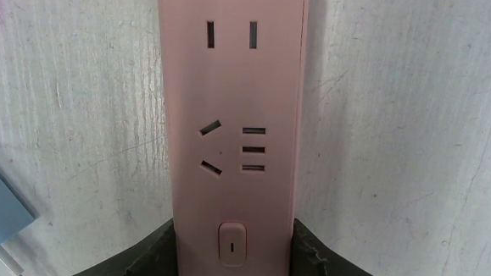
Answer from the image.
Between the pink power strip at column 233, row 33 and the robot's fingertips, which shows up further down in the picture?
the robot's fingertips

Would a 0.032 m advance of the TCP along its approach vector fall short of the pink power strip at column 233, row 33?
no

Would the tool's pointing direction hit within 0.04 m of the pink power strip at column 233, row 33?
no

